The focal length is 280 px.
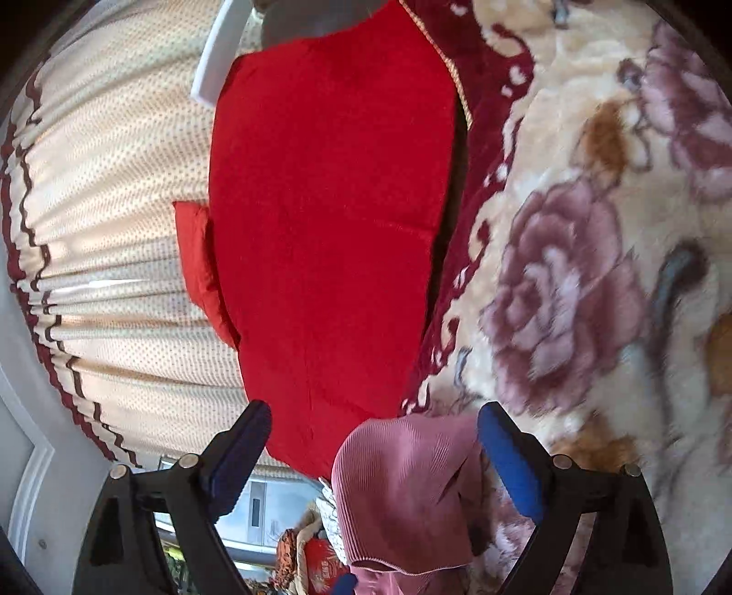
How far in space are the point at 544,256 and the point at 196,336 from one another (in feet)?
3.79

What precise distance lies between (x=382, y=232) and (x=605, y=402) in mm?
349

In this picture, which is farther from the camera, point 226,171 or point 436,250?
point 226,171

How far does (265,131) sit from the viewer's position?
15.41 inches

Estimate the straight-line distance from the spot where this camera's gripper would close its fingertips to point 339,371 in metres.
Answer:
0.47

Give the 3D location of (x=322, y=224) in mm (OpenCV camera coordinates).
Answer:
(-79, -158, 431)

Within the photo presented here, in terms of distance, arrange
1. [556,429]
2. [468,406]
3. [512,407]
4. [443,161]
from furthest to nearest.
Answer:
[443,161] → [468,406] → [512,407] → [556,429]

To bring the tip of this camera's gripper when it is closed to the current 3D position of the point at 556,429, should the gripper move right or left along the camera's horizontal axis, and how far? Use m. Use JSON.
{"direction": "right", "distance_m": 0.086}

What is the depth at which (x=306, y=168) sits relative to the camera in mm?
394

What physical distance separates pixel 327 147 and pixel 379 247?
0.585 ft

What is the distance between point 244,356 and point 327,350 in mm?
360

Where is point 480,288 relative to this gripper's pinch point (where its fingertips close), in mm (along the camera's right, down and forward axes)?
(84, -63, 79)

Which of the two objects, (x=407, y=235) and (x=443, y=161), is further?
(x=407, y=235)

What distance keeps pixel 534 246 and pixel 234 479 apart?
0.18m

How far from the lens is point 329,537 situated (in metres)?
0.92

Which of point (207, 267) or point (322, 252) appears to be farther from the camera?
point (207, 267)

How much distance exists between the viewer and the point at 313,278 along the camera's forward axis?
502 millimetres

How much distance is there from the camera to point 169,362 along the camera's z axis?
0.99 meters

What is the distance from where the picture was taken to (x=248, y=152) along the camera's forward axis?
42.6cm

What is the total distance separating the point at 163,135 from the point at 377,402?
3.197 feet

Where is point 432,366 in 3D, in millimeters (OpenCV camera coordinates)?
(69, 49, 309)

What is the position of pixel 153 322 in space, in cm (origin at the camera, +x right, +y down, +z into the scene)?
(-88.3, -0.1, 89.6)

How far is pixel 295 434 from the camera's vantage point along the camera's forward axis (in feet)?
2.89

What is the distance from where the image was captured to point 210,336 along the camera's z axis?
0.98 meters

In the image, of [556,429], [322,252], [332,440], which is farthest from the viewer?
[332,440]

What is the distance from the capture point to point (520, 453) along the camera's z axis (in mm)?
74

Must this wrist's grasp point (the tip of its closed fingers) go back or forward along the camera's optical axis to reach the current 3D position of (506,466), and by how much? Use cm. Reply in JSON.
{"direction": "back", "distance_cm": 4.9}
